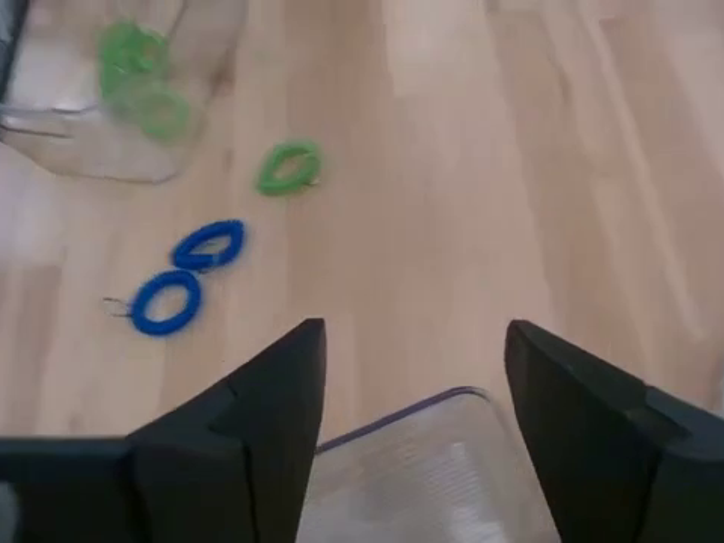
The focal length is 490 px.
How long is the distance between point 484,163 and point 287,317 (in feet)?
0.640

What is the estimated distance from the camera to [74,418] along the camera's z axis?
349 millimetres

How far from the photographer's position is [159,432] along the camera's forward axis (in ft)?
0.203

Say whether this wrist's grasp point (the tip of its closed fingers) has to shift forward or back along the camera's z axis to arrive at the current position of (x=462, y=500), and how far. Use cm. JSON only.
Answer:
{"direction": "forward", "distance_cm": 18.9}

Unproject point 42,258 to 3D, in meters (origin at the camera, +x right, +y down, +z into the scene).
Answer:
(-0.264, -0.011, 0.406)

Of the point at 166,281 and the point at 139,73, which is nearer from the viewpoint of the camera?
the point at 166,281

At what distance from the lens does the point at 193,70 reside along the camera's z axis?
466mm

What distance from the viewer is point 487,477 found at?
0.301 m

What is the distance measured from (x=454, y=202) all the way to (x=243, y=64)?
24.6 centimetres

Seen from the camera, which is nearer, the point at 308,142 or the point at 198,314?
the point at 198,314

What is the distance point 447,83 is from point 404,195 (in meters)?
0.116

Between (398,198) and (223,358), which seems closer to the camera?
(223,358)

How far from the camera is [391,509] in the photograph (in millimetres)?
300

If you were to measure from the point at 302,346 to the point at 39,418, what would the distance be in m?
0.356

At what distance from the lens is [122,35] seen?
1.612 feet

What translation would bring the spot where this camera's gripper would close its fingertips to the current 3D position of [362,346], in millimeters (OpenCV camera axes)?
(-12, 33, 234)

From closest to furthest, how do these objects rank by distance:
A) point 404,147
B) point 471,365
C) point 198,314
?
point 471,365 < point 198,314 < point 404,147

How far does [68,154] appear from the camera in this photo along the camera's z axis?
40.2 centimetres

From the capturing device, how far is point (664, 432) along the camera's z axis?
60 mm

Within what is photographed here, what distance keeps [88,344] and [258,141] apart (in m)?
0.211

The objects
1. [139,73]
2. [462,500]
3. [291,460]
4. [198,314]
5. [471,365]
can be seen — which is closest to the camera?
[291,460]

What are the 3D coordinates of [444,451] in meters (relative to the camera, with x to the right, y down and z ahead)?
(0.052, 0.114, 0.310)

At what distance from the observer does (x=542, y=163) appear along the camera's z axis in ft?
1.250

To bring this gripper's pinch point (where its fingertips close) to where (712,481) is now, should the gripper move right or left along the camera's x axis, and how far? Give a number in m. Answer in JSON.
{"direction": "right", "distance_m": 0.024}

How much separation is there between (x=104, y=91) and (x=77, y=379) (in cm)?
27.2

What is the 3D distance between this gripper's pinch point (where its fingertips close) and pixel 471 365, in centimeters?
23.3

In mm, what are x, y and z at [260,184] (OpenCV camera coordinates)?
(-83, -70, 400)
